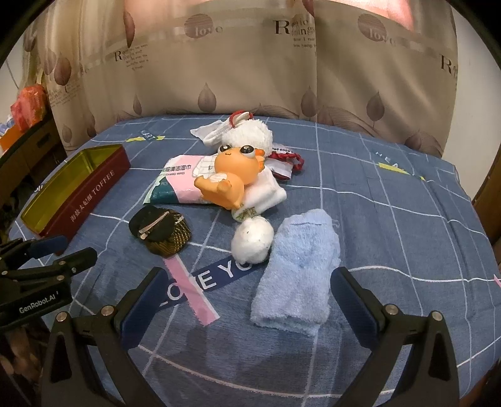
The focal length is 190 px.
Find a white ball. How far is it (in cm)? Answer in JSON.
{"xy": [253, 239], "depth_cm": 15.9}
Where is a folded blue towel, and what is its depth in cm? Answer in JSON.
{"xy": [297, 266], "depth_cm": 15.4}
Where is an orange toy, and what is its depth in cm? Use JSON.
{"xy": [230, 181], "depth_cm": 18.5}
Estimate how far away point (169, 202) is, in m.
0.237
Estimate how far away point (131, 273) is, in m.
0.169
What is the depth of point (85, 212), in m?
0.225
